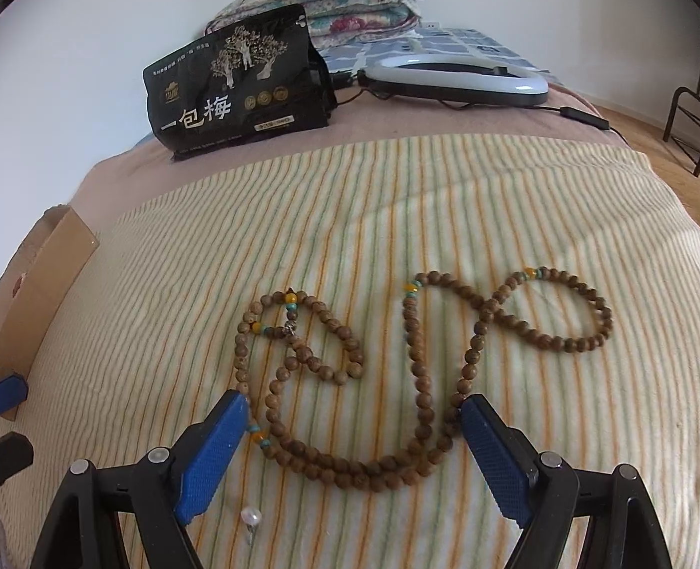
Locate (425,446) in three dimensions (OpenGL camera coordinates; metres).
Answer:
(0.030, -0.063, -0.105)

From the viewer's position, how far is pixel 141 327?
17.7cm

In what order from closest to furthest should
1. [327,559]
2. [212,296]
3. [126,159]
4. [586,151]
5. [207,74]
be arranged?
[327,559], [212,296], [586,151], [207,74], [126,159]

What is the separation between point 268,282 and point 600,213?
0.224 metres

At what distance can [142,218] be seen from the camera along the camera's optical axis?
0.276 meters

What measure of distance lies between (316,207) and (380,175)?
0.176ft

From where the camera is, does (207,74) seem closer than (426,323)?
No

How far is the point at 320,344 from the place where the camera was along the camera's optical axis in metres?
0.142

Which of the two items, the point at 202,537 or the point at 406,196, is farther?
the point at 406,196

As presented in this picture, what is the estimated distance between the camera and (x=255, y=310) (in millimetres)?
156

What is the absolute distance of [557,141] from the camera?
21.5 cm

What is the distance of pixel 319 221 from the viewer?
0.195 meters

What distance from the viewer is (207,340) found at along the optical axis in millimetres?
157

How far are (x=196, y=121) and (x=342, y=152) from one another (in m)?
0.211

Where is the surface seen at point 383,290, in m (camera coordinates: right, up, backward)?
(0.017, -0.003, -0.154)

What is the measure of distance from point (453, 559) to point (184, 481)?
10.0 centimetres

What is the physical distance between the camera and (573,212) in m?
0.160
